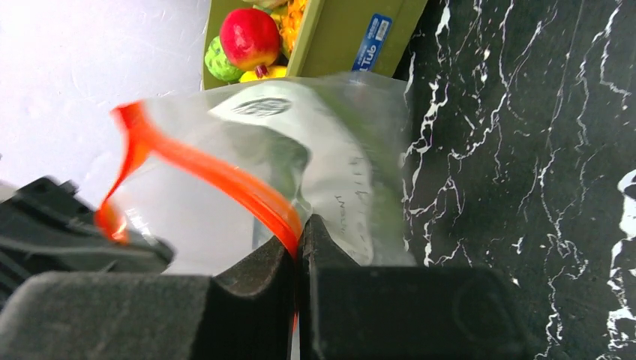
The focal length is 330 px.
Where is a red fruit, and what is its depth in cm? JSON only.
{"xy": [248, 34], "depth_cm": 38.6}
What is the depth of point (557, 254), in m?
0.272
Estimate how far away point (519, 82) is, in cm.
29.1
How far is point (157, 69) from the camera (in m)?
0.569
